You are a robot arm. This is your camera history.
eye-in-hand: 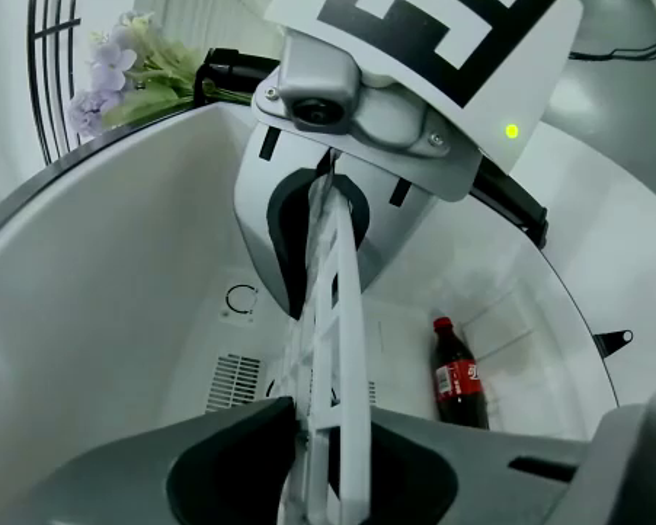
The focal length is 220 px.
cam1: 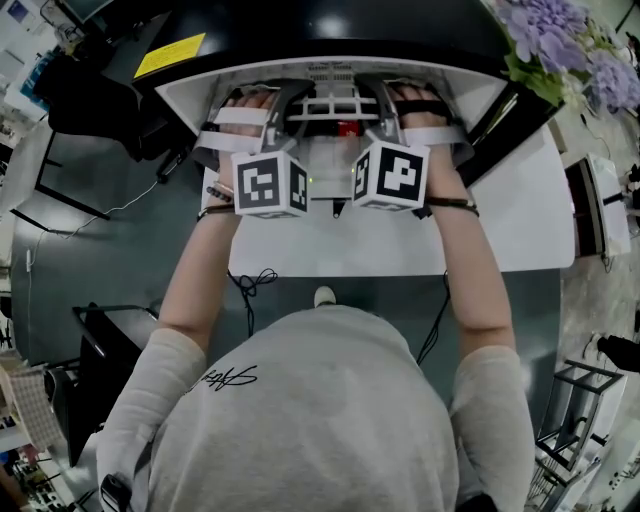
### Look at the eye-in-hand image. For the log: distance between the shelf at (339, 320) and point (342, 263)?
27 mm

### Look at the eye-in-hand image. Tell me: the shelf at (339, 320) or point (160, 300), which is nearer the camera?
The shelf at (339, 320)

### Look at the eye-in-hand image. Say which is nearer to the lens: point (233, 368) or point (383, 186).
Point (383, 186)

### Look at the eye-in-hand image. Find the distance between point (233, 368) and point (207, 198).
181 mm

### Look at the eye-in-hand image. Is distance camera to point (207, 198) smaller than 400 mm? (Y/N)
Y

